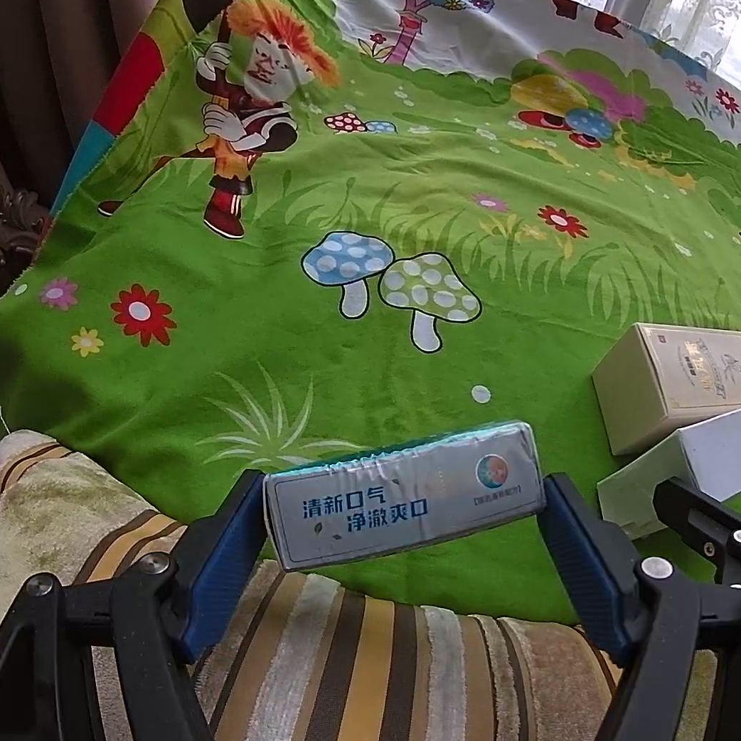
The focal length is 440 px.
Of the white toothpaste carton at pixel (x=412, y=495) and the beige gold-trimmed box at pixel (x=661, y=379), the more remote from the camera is the beige gold-trimmed box.
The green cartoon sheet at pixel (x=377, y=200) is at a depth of 28.6 centimetres.
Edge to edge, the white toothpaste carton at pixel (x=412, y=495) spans 2.5 centimetres.
